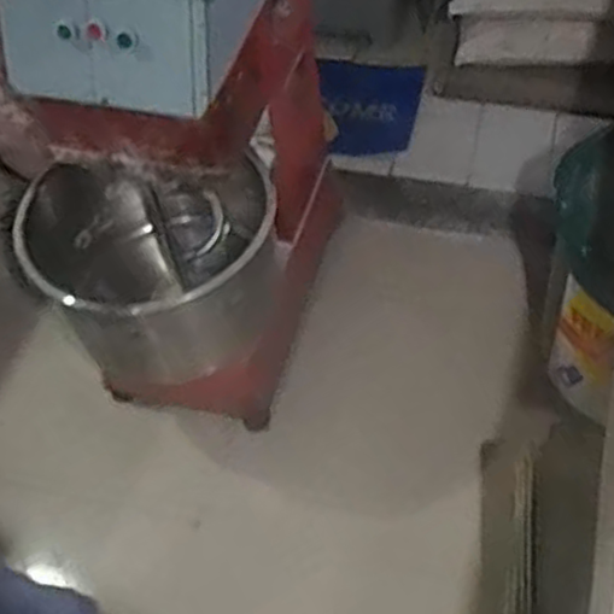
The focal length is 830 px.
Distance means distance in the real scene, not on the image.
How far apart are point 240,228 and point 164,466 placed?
51.1 cm

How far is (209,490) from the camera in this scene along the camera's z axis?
1.708 metres

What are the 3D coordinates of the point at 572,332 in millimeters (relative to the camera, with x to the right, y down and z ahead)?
(490, 46, 1482)

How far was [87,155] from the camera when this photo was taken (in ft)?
4.676

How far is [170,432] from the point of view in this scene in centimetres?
177.4

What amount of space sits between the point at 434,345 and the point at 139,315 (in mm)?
706

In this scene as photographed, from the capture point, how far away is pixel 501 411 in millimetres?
1702

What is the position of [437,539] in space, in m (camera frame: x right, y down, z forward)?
(0.250, 0.438, 1.556)

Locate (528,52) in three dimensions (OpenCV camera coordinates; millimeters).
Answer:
(583, -665, 2101)

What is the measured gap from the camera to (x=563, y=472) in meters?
1.265

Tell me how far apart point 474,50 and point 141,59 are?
1.202m

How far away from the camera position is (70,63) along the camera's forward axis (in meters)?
1.257

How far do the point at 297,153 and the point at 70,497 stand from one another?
0.834 meters

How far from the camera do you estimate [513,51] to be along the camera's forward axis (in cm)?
210.3

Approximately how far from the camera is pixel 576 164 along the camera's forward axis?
4.536 ft

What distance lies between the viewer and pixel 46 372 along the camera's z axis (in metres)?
1.875
